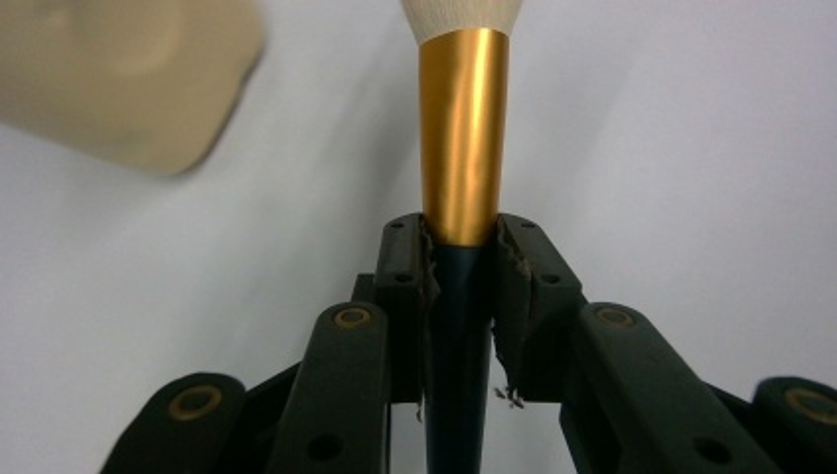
Question: I'm about to grab the gold ferrule. How wide is it?
Answer: 1.6 cm

Question: What does the gold ferrule measure lengthwise?
Answer: 4.1 cm

Question: Give the depth of the gold ferrule relative to the camera.
Answer: 8.1 cm

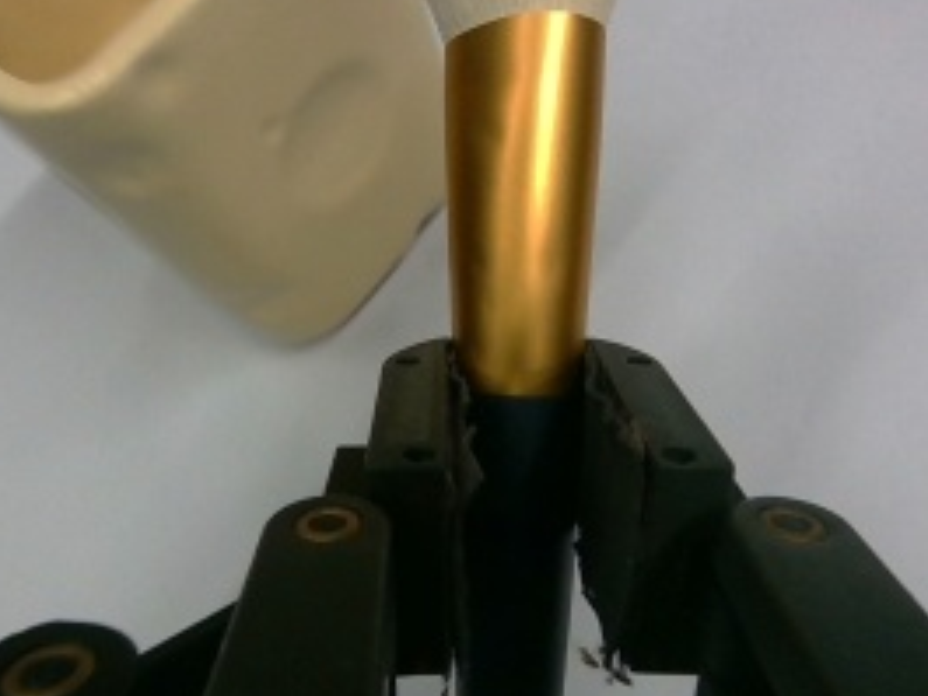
Question: Give the depth of the makeup brush at pixel x=520, y=8 relative to the camera.
Answer: 8.0 cm

